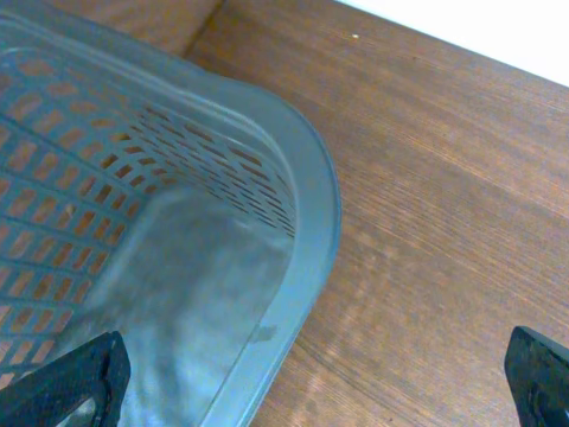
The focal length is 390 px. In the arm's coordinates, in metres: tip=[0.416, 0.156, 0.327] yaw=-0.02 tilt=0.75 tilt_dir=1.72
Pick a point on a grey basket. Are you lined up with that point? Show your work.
Grey basket: at (90, 125)
Going straight down, the gripper lands at: (368, 333)
Gap right in the picture ~ -0.239 m
Gap up in the picture ~ 0.180 m
Picture right, in the arm's axes = (cos(yaw), sin(yaw)) = (cos(-0.02), sin(-0.02)) = (1.000, -0.020)
Picture up, in the arm's axes = (-sin(yaw), cos(yaw)) = (0.020, 1.000)
Move = gap right * picture right + gap up * picture up = -0.239 * (1.000, -0.020) + 0.180 * (0.020, 1.000) = (-0.235, 0.185) m
Target = tip + move = (0.416, 0.156) + (-0.235, 0.185) = (0.181, 0.341) m
Distance to move = sqrt((-0.235)**2 + 0.185**2) = 0.299 m
Lined up (within 0.02 m)? 0.299 >= 0.02, so no
